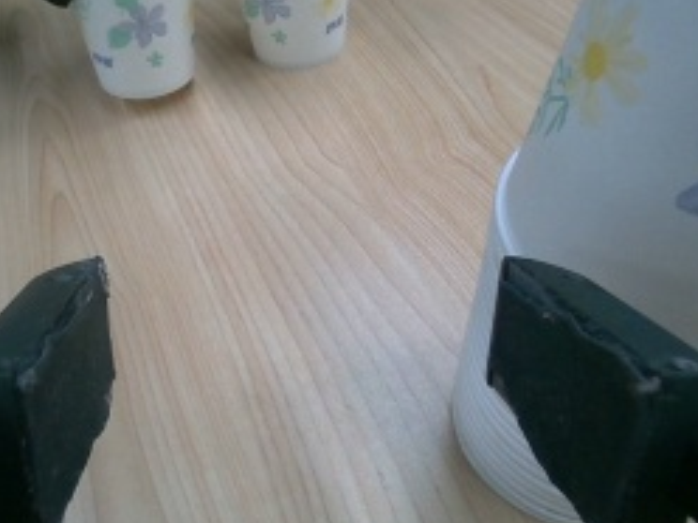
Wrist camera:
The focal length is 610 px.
Compute the depth of the surface at (460, 313) in camera coordinates. Reply in plain English. Answer: The image puts the surface at (460, 313) at a depth of 0.237 meters.
What distance separates the surface at (265, 237) from the camera? Reply in plain English. Answer: The z-distance from the camera to the surface at (265, 237) is 0.263 meters.
Can you tell how far the surface at (443, 262) is from the camera? Reply in plain English. Answer: The distance between the lens and the surface at (443, 262) is 0.252 meters.
Estimate depth: the surface at (637, 203). Reply in plain English. Answer: Along the camera's viewing axis, the surface at (637, 203) is 0.101 meters out.
